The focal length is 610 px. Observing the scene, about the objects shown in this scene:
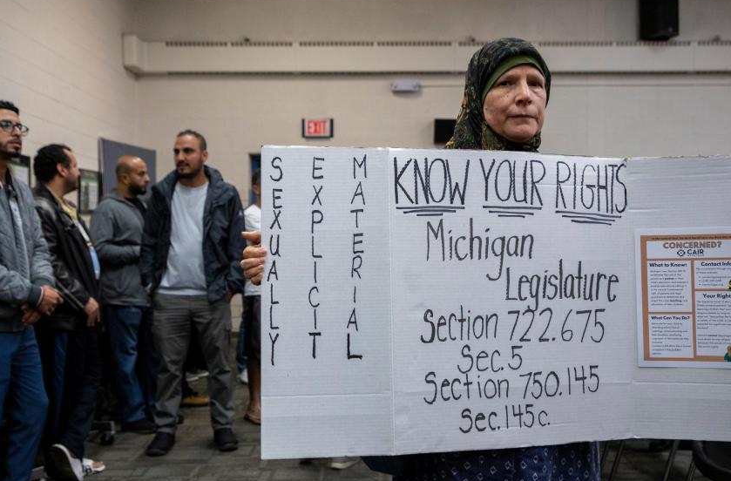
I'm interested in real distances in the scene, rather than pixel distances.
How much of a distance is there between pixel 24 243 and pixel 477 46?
18.3 ft

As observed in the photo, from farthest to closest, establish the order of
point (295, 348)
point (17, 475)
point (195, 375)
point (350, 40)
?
point (350, 40)
point (195, 375)
point (17, 475)
point (295, 348)

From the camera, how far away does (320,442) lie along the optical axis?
1.02m

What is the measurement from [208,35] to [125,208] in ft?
12.1

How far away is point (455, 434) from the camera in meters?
1.04

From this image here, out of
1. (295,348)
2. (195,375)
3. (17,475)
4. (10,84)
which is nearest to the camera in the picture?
(295,348)

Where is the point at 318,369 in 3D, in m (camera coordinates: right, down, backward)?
(-0.08, 0.22, -1.03)

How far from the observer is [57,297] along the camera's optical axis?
2.50m

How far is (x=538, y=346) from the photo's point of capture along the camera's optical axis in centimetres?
110

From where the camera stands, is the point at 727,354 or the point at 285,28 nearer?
the point at 727,354

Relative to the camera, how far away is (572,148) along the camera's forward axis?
6.90 meters

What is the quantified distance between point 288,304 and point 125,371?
311cm

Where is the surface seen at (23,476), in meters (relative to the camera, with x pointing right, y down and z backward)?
(-1.38, 0.95, -2.46)

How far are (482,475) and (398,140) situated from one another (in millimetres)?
6100

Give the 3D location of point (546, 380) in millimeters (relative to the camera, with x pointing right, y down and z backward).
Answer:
(328, 253, -1094)

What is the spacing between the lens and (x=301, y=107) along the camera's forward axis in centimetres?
693

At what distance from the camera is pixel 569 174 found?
3.73 feet

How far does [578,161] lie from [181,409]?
3.88 metres

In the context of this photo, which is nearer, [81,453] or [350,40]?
[81,453]

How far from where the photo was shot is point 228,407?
3.45m

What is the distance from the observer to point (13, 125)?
2.45 m

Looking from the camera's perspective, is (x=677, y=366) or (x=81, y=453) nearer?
(x=677, y=366)

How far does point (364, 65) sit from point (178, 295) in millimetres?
4281
